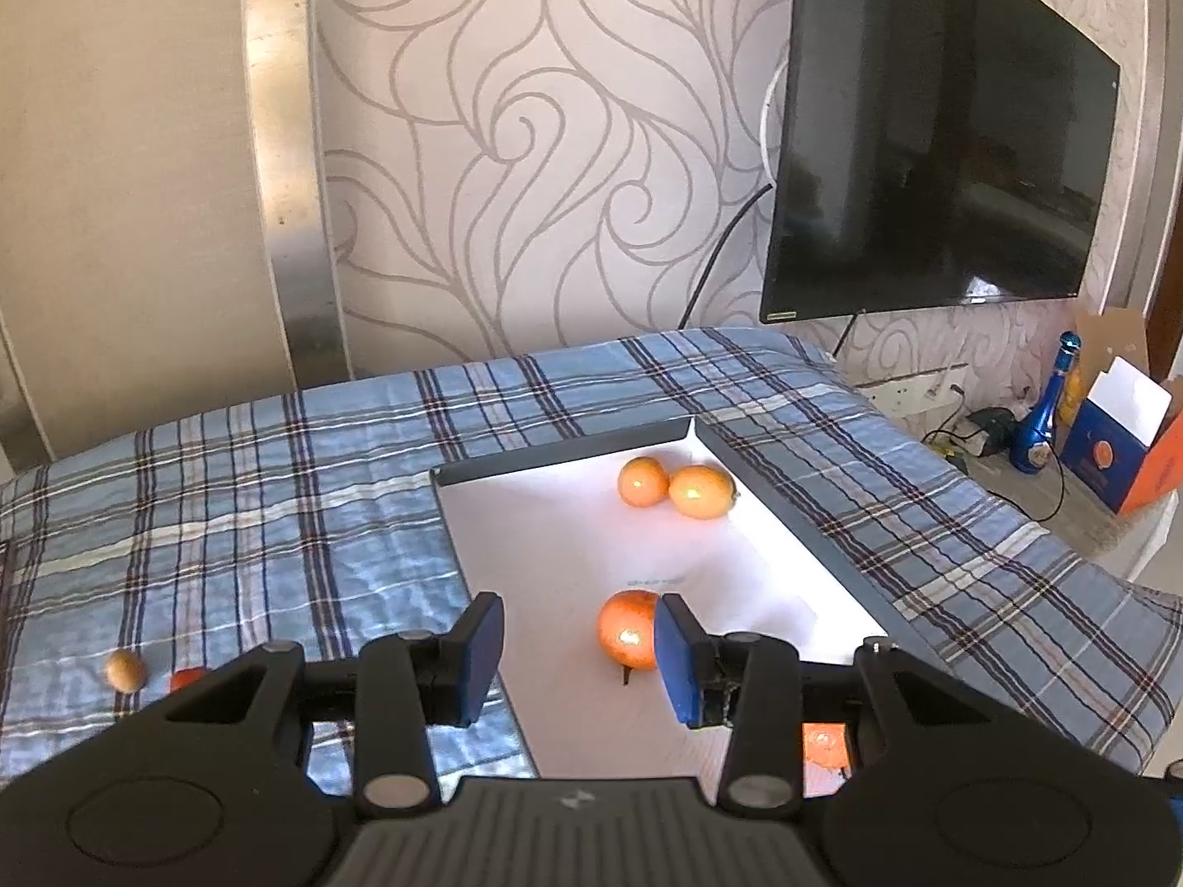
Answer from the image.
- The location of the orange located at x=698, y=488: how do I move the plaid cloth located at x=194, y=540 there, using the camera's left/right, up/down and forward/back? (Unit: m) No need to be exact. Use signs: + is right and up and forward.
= (0.32, 0.04, 0.01)
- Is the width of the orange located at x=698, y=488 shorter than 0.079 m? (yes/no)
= Yes.
